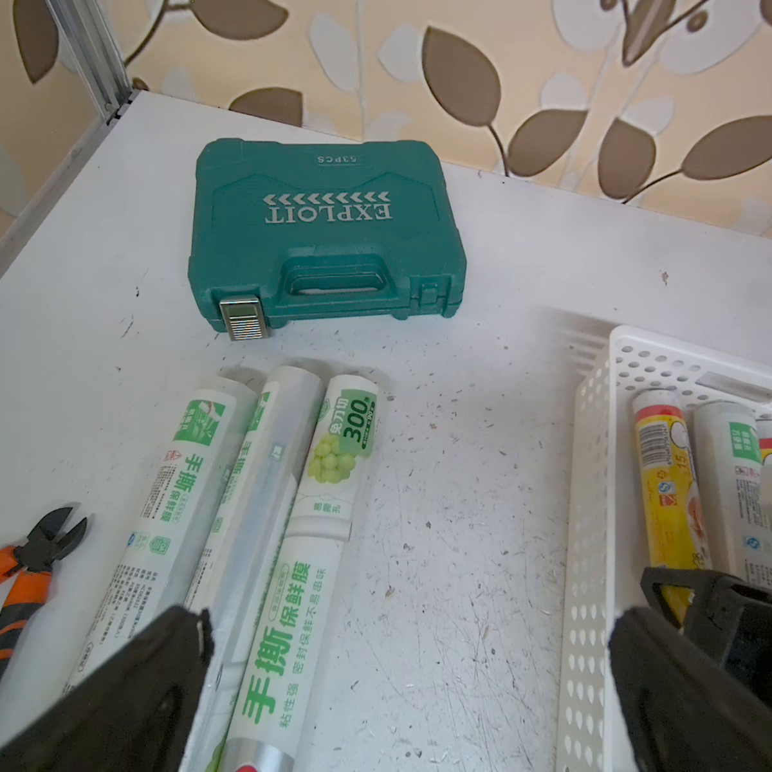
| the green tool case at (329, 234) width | 9in |
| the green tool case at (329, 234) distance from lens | 15in |
